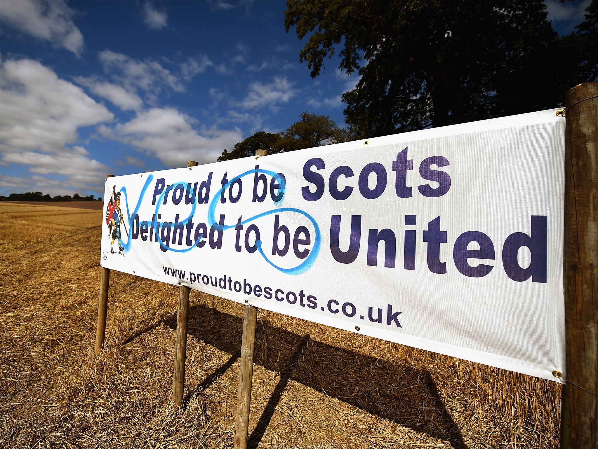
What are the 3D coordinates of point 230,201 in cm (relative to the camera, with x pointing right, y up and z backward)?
(-64, 21, -245)

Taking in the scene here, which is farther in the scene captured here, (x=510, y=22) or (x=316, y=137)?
(x=316, y=137)

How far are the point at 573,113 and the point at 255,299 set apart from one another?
230cm

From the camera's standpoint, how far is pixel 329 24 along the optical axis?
29.9 feet

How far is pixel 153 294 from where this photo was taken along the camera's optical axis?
5.59 meters

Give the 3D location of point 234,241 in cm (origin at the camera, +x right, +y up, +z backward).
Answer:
(-58, -15, -237)

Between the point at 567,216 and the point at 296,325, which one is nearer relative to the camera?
the point at 567,216

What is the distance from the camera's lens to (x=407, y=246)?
5.42 feet

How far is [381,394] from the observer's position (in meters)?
3.28

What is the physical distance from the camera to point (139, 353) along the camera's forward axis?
3.87 metres

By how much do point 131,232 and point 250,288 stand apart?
2.17 meters

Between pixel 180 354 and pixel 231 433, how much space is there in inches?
38.0

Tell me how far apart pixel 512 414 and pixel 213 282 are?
3.53 m

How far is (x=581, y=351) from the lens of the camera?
1205 millimetres

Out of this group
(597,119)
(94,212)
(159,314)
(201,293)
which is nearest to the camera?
(597,119)

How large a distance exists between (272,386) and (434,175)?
125 inches

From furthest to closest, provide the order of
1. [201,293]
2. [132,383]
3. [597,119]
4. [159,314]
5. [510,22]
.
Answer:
[510,22] → [201,293] → [159,314] → [132,383] → [597,119]

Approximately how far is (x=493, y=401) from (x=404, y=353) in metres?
1.09

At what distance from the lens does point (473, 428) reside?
280cm

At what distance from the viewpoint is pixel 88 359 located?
3.62 meters

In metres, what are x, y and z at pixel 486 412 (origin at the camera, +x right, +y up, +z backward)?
(2.14, -2.15, -2.98)

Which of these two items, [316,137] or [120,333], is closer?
[120,333]

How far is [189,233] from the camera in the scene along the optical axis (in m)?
2.72
